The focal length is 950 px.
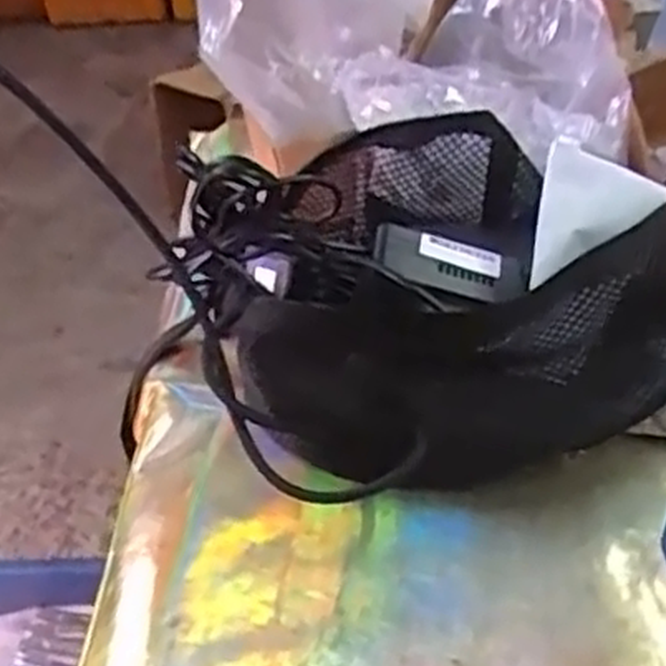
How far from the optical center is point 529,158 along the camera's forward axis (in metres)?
0.516

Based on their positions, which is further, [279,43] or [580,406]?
[279,43]

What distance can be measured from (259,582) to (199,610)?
28 mm

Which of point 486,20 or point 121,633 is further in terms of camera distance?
point 486,20

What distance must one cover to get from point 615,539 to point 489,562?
59mm

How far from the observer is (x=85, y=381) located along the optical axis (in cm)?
147.0

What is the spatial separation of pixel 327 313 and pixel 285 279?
68 mm

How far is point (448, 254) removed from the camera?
0.461 m

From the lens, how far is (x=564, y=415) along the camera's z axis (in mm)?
423

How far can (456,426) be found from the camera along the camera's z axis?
1.417 ft

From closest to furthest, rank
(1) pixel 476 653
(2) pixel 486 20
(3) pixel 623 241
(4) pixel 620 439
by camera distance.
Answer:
(1) pixel 476 653 → (3) pixel 623 241 → (4) pixel 620 439 → (2) pixel 486 20

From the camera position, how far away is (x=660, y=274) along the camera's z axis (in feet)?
1.387

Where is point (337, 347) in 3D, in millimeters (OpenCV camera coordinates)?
(2, 7, 435)

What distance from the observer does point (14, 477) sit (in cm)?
129.7

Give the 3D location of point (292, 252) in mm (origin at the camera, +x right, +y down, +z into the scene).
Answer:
(-19, -39, 481)

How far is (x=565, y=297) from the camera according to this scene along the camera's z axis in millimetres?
394

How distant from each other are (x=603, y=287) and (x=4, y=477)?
1.067m

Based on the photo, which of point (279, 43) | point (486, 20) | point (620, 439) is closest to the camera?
point (620, 439)

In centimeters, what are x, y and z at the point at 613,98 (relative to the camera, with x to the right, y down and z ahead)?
(15.1, -12.5, 51.2)

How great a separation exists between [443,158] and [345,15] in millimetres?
270

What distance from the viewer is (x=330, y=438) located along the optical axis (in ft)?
1.457

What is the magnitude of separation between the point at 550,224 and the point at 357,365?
0.106 m

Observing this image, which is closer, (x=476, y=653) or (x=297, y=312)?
(x=476, y=653)
